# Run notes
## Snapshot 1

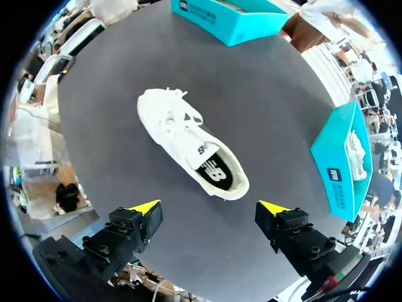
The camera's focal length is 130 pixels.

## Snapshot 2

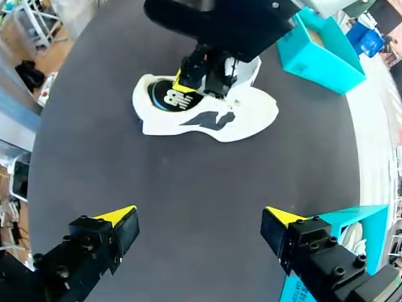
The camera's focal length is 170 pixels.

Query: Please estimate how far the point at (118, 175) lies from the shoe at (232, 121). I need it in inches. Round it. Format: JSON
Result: {"estimate_in": 9}
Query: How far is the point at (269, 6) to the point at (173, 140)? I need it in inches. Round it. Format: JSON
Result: {"estimate_in": 11}
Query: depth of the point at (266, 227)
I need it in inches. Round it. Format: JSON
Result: {"estimate_in": 4}
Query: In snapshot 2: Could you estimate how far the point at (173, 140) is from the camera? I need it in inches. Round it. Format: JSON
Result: {"estimate_in": 13}
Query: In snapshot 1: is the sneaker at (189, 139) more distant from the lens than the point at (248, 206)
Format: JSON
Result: {"estimate": false}
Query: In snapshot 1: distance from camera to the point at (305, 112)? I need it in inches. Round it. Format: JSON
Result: {"estimate_in": 13}
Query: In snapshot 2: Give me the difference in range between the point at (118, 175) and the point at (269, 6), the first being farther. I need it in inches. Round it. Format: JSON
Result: {"estimate_in": 9}
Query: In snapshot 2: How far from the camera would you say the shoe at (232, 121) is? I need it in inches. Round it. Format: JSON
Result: {"estimate_in": 12}
